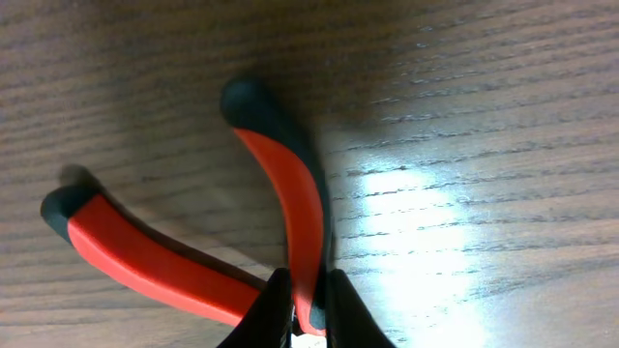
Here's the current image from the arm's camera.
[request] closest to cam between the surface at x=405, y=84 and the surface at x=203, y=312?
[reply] Of the surface at x=203, y=312 and the surface at x=405, y=84, the one nearer the lens is the surface at x=405, y=84.
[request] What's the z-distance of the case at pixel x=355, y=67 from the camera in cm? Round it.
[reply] I can't spot any case.
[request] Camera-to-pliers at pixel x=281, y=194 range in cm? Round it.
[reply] By my estimate, the pliers at pixel x=281, y=194 are 8 cm from the camera.
